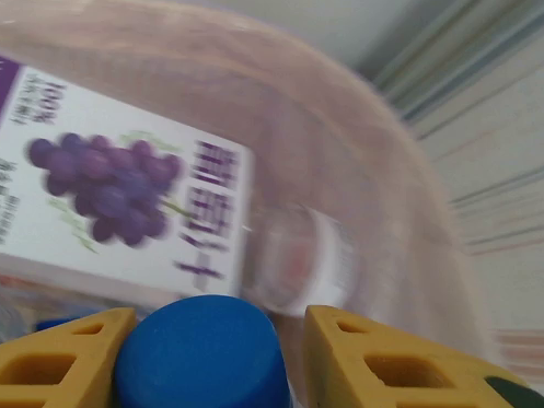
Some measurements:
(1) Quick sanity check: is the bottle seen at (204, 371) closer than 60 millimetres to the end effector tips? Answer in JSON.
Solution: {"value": true}
